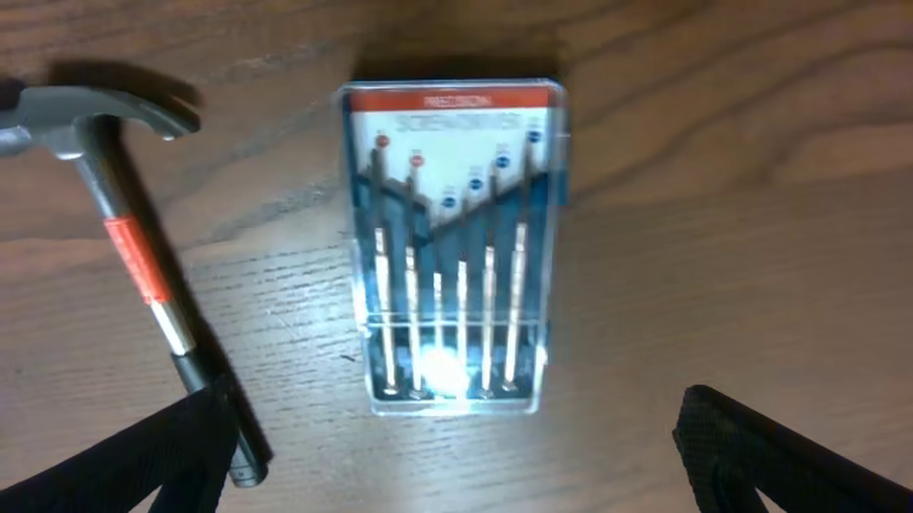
- will need to grip the screwdriver-set case, how wide is it
- 0.072 m
- I'd like to know the distance between the screwdriver-set case at (455, 244) and the hammer at (143, 271).
- 0.113 m
